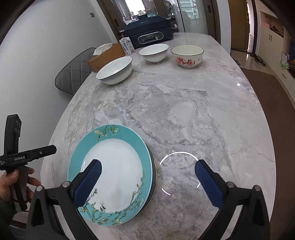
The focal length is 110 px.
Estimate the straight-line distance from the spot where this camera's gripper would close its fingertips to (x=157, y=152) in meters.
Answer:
0.095

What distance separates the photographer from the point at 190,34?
0.569 metres

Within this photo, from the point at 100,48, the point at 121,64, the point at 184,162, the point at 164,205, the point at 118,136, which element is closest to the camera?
the point at 164,205

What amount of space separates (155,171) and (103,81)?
1.157 feet

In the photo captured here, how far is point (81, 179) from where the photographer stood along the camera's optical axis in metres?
0.071

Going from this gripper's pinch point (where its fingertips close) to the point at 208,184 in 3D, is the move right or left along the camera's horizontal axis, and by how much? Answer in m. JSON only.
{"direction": "right", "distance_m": 0.049}

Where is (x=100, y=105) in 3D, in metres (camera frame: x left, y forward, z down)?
(0.161, 0.361, -0.075)

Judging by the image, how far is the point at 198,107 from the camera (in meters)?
0.246

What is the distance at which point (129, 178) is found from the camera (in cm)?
20.8

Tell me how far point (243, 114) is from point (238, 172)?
13.7cm

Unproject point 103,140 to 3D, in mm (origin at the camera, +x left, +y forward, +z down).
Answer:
(108, 261, 31)

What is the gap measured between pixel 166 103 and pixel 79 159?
26.3 cm

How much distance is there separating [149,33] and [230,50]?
65.09 inches

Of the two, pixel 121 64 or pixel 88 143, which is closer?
pixel 88 143

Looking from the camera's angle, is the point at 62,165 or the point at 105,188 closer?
the point at 105,188

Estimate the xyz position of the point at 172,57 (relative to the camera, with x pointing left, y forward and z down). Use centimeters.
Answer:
(-10.6, 40.6, -29.5)

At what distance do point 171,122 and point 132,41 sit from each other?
23.26 inches

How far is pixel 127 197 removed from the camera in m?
0.187

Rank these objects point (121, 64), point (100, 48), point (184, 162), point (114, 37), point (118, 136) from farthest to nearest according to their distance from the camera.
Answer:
1. point (114, 37)
2. point (100, 48)
3. point (121, 64)
4. point (118, 136)
5. point (184, 162)

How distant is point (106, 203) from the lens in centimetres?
18.9

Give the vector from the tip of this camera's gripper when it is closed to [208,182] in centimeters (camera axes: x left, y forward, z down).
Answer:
(-4.9, -5.3, 0.9)

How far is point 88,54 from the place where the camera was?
715mm

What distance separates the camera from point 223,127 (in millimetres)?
202

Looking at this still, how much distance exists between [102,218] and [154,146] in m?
0.181

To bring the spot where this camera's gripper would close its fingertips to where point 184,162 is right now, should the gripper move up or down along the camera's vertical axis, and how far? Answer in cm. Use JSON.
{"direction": "down", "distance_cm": 2.8}

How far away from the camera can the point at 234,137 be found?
18.3 centimetres
